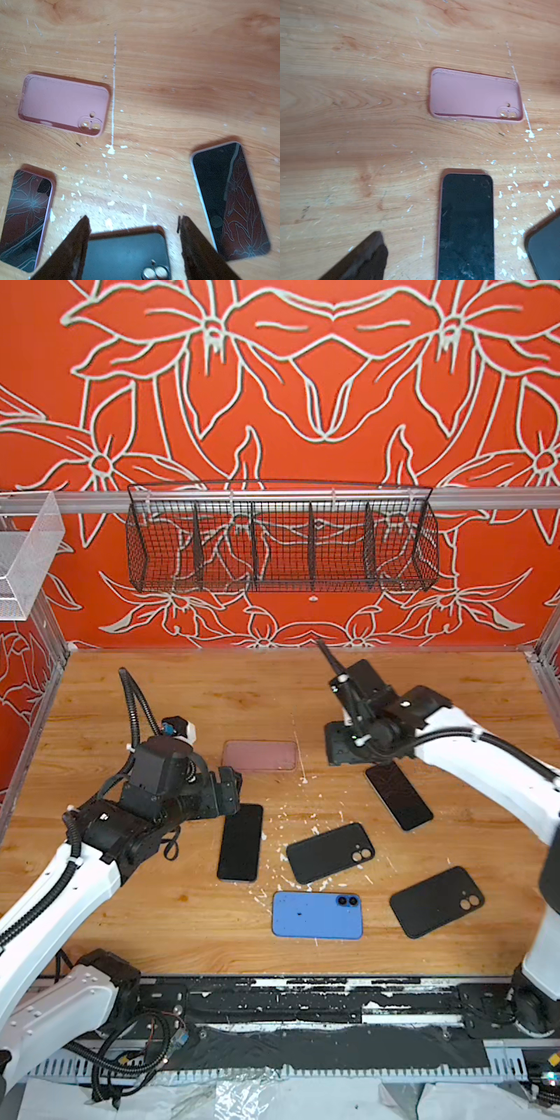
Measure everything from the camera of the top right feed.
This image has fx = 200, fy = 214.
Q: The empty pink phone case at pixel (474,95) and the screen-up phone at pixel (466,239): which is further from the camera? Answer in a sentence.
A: The empty pink phone case is farther.
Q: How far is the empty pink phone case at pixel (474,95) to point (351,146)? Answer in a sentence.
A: I'd say 7.1 in.
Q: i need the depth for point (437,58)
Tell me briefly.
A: Estimated at 12.4 in.
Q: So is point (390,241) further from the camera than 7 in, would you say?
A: Yes.
